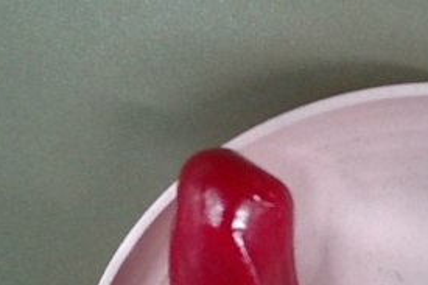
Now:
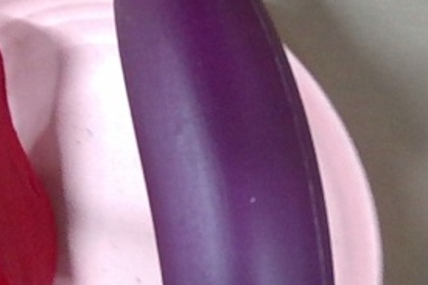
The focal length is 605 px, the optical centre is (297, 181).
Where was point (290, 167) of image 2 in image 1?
out of view
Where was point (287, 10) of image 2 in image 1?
out of view
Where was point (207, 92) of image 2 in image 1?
out of view
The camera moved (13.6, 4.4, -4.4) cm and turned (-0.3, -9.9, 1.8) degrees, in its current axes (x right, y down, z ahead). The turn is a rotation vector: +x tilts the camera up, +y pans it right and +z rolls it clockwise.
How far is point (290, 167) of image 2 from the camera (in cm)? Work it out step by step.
In image 1: out of view, so can't triangulate
Estimated depth ≈ 12.2 cm
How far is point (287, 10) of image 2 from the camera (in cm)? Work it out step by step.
In image 1: out of view, so can't triangulate
Estimated depth ≈ 19.9 cm
